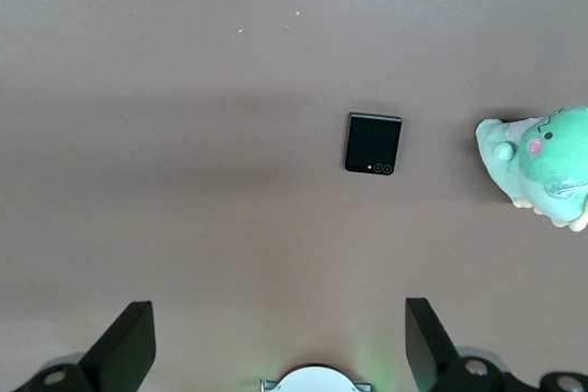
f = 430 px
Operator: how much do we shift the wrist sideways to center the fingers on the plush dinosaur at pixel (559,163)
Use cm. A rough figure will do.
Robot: Right by 27 cm.
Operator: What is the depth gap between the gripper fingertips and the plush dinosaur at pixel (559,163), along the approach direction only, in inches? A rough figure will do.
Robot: Approx. 11 in.
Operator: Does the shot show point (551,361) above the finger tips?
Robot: No.
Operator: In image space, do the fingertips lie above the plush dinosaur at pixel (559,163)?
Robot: No.
